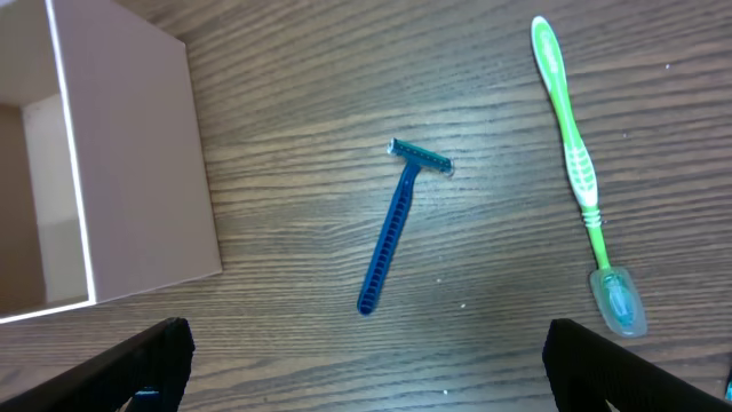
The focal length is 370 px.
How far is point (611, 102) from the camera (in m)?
0.217
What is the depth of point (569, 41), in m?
0.225
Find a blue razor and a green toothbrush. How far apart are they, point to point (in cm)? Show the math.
Blue razor: at (420, 158), depth: about 23.5 cm
Green toothbrush: at (611, 282), depth: about 19.9 cm
Offset in the image plane: about 12.1 cm
Depth offset = 23.5 - 19.9 = 3.6 cm
Distance = sqrt(offset in the image plane^2 + depth offset^2) = sqrt(12.1^2 + 3.6^2) = 12.6 cm
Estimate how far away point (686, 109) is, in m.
0.207
